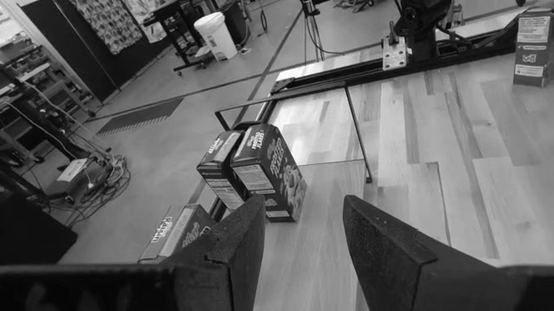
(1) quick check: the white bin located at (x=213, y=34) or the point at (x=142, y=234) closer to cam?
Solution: the point at (x=142, y=234)
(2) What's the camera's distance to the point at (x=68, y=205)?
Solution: 9.1 feet
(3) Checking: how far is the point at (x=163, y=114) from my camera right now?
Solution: 11.7 feet
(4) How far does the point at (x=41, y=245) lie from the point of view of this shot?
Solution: 6.7 feet
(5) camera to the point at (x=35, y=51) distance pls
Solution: 14.1 feet
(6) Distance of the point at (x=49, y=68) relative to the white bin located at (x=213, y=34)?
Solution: 9.3 feet
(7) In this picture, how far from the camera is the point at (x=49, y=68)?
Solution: 14.7 feet
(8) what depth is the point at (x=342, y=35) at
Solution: 10.7 feet
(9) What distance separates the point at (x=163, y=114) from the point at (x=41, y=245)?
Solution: 6.5 feet
